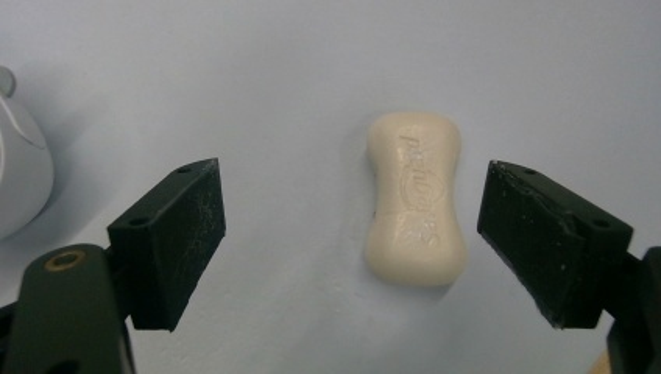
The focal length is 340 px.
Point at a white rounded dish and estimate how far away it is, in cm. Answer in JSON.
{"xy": [19, 170], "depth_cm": 16.9}
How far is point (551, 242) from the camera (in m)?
0.076
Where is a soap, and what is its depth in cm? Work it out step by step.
Position in the image: (417, 194)
Endpoints: (415, 112), (415, 285)
Size in pixels = 285 - 112 = 173 px
True size: about 8.9 cm
Distance = focal length * true size / size in pixels = 340 * 8.9 / 173 = 17.5 cm
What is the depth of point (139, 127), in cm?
21.9
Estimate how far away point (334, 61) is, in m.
0.224
